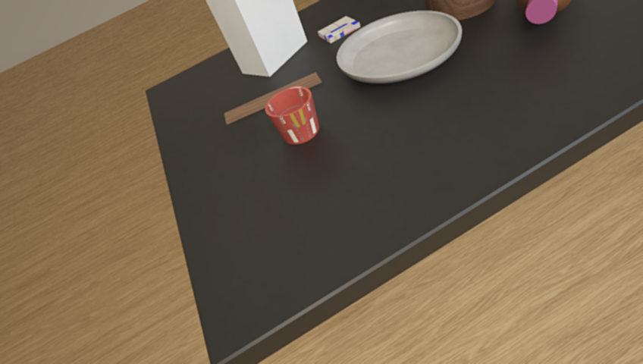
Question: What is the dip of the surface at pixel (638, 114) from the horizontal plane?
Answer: 90°

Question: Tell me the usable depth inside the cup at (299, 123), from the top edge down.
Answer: 1.7 inches

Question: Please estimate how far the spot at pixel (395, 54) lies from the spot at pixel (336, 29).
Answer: 5.6 inches

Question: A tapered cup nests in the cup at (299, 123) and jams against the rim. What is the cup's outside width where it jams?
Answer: 2.0 inches

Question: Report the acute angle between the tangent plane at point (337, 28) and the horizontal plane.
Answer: 1°

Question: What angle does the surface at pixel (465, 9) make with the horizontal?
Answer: 83°

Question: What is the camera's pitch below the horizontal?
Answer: 42°

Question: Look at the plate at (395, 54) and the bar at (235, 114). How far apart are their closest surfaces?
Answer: 1.3 inches

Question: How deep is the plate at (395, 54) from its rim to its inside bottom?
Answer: 0.7 inches

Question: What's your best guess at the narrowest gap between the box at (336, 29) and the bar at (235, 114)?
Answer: 3.3 inches

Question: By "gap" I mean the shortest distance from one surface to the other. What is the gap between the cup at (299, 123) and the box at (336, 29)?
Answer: 7.2 inches

